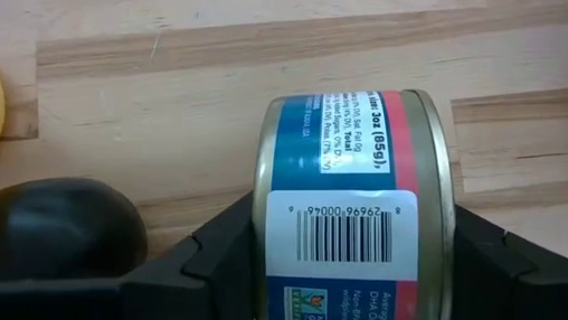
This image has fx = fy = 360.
Estimate the real-world distance between the dark plum at (49, 227) and the small blue-and-red food can at (346, 159). Round it.
Answer: Approx. 0.09 m
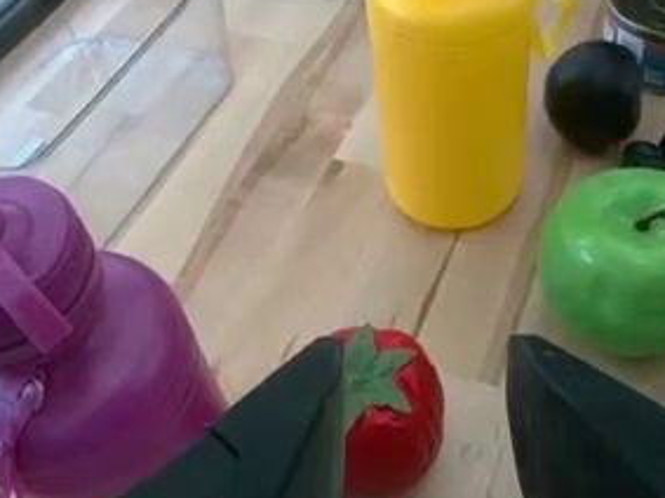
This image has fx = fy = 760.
Estimate the real-world distance between the surface at (128, 118) and the strawberry at (391, 412). Round it.
Answer: Approx. 0.30 m
